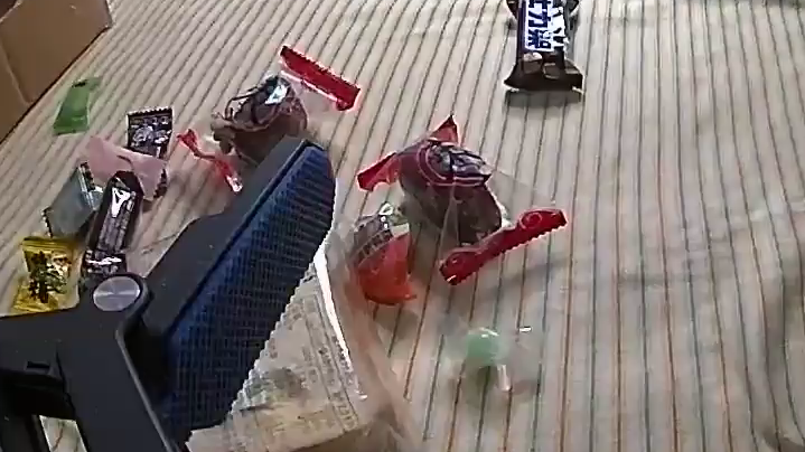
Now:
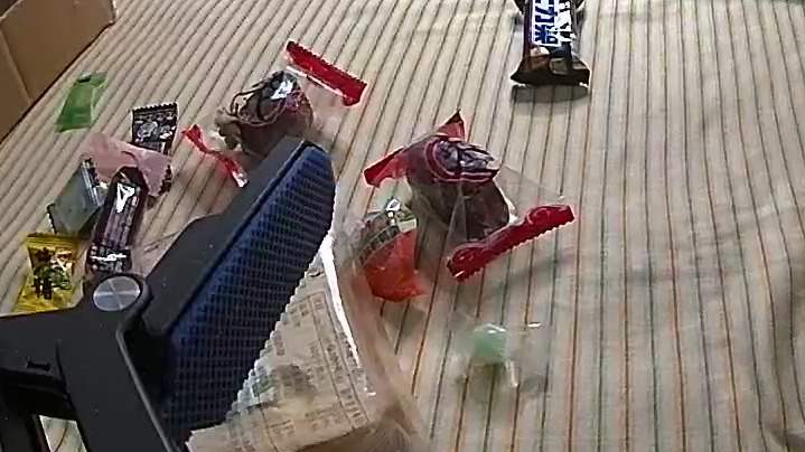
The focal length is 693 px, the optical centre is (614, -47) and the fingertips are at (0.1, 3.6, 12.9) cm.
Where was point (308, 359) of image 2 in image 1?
[300, 363]
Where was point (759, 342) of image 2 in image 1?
[751, 346]
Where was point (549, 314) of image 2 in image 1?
[541, 318]
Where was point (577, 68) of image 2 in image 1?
[570, 73]
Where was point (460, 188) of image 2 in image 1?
[452, 192]
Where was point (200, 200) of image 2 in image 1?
[196, 204]
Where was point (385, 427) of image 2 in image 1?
[377, 430]
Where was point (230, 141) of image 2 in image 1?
[224, 145]
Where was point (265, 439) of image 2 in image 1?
[258, 441]
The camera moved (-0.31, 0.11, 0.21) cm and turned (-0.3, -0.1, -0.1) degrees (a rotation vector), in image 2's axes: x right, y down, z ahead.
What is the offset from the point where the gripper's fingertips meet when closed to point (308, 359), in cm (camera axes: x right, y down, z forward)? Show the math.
Same point in image 1: (300, 363)
Lens distortion: too large to triangulate
Depth by eye: about 17.6 cm
Right of the camera: about -9.7 cm
Down from the camera: about 12.9 cm
Offset = (right, down, depth) - fingertips = (-9.7, 12.9, 17.6) - (0.1, 3.6, 12.9) = (-9.8, 9.3, 4.7) cm
Is that point where the fingertips would close? no
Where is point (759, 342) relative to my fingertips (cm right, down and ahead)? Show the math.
Same point in image 1: (751, 346)
Lens distortion: too large to triangulate
Depth by eye: about 21.8 cm
Right of the camera: about 5.3 cm
Down from the camera: about 14.1 cm
Offset = (right, down, depth) - fingertips = (5.3, 14.1, 21.8) - (0.1, 3.6, 12.9) = (5.2, 10.5, 8.9) cm
Is that point where the fingertips would close? no
